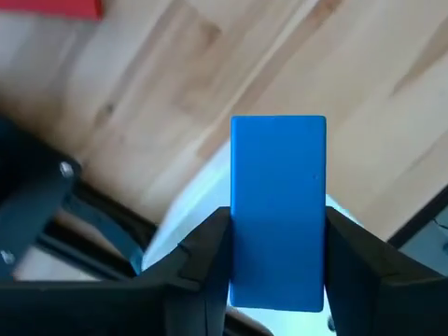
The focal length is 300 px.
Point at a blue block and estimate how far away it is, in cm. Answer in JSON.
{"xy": [278, 143], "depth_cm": 9.2}
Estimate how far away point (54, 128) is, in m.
0.253
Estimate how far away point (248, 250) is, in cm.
9.3
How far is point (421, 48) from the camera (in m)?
0.257
